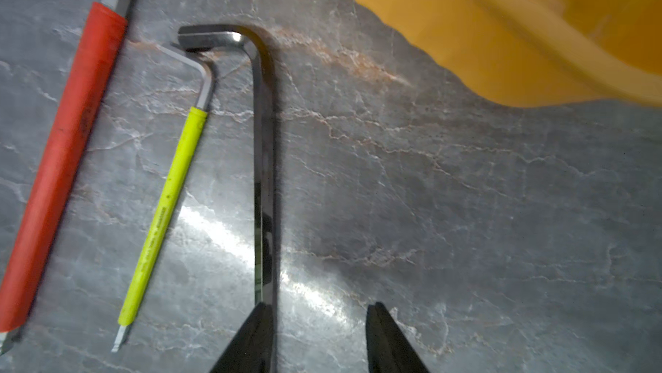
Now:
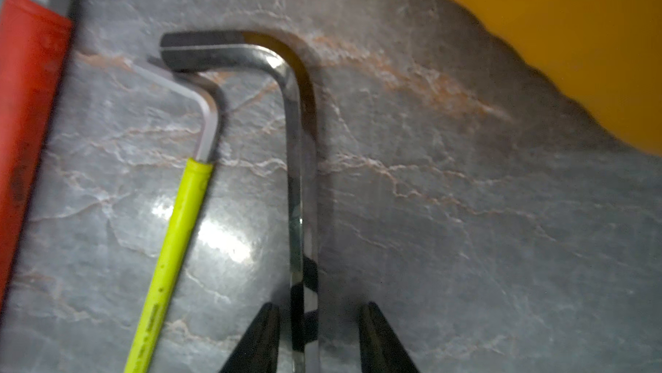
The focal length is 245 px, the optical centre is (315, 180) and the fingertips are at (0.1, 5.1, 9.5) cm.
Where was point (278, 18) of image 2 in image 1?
[253, 18]
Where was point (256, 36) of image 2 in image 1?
[237, 28]
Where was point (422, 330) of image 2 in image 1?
[352, 242]
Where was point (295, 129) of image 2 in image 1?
[258, 85]
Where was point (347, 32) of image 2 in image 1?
[297, 27]
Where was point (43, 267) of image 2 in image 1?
[92, 183]
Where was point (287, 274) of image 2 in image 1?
[253, 191]
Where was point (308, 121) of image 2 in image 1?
[267, 79]
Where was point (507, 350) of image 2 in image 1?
[418, 261]
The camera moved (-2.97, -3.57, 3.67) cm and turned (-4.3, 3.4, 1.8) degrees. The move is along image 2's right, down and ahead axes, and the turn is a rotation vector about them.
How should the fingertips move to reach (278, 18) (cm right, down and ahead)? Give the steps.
Same point in image 1: (253, 18)
Lens distortion: small
Without the rotation = (253, 18) rotated by (4.3, -3.4, -1.8) degrees = (228, -11)
Disparity in x = 228 - 278 = -50 px
Pixels from centre = 228 - 315 = -87 px
Depth = (focal length * move right - pixels from centre * move ahead) / disparity = (245 * (-2.97) - (-87) * 3.67) / (-50) = (-727.65 - (-319.29)) / (-50) = -408.36 / (-50) = 8.2 cm
Right of the camera: about -1.2 cm
Down from the camera: about -5.0 cm
Offset = (right, down, depth) - fingertips = (-1.2, -5.0, 8.2) - (0.1, 5.1, 9.5) = (-1.3, -10.1, -1.3) cm
Would the fingertips close on that exact spot? no
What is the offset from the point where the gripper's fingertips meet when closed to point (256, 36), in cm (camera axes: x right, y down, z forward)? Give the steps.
Same point in image 1: (237, 28)
Lens distortion: small
Without the rotation = (237, 28) rotated by (4.3, -3.4, -1.8) degrees = (211, 0)
Disparity in x = 211 - 256 = -45 px
Pixels from centre = 211 - 315 = -104 px
Depth = (focal length * move right - pixels from centre * move ahead) / disparity = (245 * (-2.97) - (-104) * 3.67) / (-45) = (-727.65 - (-381.68)) / (-45) = -345.97 / (-45) = 7.7 cm
Right of the camera: about -1.9 cm
Down from the camera: about -4.2 cm
Offset = (right, down, depth) - fingertips = (-1.9, -4.2, 7.7) - (0.1, 5.1, 9.5) = (-2.0, -9.3, -1.8) cm
Would the fingertips close on that exact spot? no
